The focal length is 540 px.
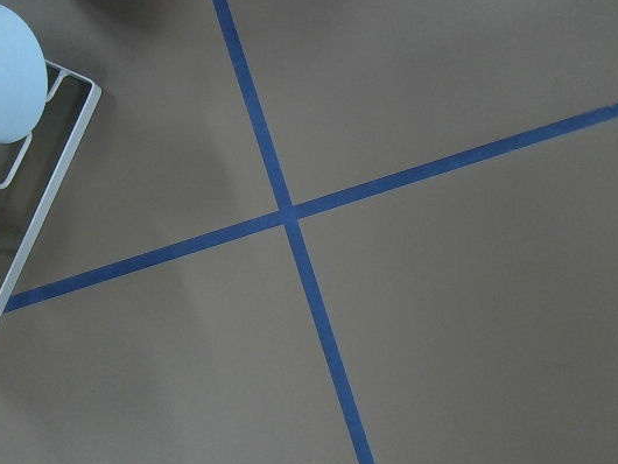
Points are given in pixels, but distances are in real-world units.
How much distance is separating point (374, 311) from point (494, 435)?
11.4 centimetres

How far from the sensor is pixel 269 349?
1.217 ft

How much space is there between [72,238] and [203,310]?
10.5 cm

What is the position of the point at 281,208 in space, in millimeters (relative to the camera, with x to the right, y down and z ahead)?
(-19, -17, 375)

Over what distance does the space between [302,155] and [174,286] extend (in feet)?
0.416

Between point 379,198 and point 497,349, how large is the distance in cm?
12.9

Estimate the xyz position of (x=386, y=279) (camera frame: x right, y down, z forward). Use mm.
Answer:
(53, 32, 373)

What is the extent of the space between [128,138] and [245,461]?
237 mm

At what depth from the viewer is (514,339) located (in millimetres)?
372

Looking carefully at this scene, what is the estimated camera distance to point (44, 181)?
14.67 inches

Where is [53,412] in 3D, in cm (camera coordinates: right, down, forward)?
(-17.7, 12.5, 36.8)

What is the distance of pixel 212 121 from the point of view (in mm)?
377

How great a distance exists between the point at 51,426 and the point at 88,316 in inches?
3.12

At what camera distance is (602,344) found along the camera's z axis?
1.221 ft

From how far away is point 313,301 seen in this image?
373mm

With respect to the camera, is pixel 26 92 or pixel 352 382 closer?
pixel 26 92

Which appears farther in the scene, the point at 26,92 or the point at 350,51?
the point at 350,51

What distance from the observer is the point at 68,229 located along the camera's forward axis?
37.4cm

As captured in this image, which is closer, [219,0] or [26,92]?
[26,92]

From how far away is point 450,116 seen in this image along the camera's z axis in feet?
1.241

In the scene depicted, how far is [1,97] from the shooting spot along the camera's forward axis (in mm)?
270
